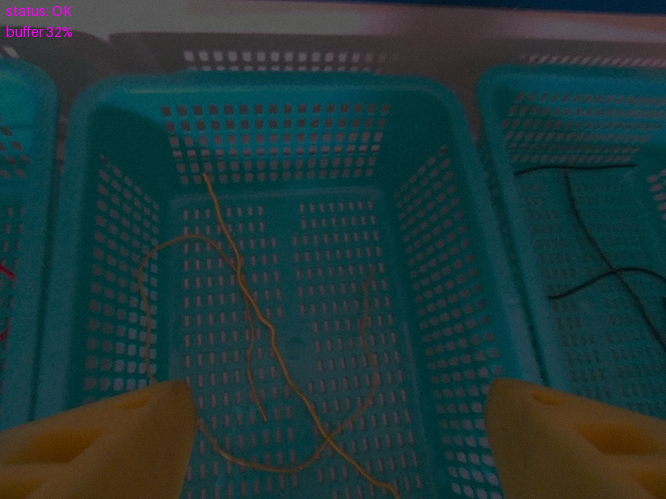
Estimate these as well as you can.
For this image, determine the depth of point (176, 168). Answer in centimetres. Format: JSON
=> {"answer_cm": 32.5}
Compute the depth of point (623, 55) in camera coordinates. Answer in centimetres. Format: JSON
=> {"answer_cm": 37.4}
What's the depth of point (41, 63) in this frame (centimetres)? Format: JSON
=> {"answer_cm": 30.1}
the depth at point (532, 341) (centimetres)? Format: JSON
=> {"answer_cm": 24.4}
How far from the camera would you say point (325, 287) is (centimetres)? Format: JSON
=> {"answer_cm": 33.9}
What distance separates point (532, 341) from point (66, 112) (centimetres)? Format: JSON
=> {"answer_cm": 33.0}
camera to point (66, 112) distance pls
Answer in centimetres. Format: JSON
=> {"answer_cm": 26.6}
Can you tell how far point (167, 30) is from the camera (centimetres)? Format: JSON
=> {"answer_cm": 29.0}
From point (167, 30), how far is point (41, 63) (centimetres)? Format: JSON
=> {"answer_cm": 10.0}
